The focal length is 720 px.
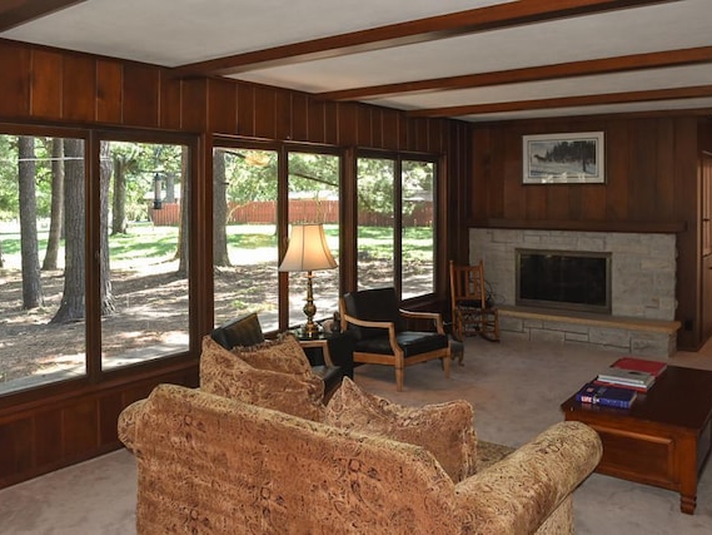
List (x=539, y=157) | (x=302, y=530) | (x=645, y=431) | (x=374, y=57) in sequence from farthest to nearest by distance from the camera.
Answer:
(x=539, y=157) → (x=374, y=57) → (x=645, y=431) → (x=302, y=530)

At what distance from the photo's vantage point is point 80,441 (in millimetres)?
4385

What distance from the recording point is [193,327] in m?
5.20

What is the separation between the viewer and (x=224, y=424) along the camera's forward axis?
2.56 meters

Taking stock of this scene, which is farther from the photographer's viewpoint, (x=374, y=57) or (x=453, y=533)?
(x=374, y=57)

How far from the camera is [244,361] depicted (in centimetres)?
329

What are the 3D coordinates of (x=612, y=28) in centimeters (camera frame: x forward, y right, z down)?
(373, 134, -125)

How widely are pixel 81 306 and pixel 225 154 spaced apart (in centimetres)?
161

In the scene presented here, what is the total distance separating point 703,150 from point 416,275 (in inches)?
127

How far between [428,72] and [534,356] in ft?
10.7

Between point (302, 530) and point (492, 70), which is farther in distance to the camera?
point (492, 70)

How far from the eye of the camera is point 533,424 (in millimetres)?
4920

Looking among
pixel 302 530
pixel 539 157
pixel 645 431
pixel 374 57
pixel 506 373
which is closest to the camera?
pixel 302 530

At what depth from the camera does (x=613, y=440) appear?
3.79 metres

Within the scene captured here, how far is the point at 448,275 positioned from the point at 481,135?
172 centimetres

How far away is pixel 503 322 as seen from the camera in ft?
26.3

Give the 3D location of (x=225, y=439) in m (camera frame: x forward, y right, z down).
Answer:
(2.56, -0.46, 0.61)

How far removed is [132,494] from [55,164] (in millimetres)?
1958

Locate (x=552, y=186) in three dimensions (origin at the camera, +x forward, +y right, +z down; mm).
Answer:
(7968, 2189, -906)

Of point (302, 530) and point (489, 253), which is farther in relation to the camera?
point (489, 253)

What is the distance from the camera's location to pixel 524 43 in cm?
410

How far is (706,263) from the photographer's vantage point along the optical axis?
773 cm

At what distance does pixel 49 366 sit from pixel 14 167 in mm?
1186
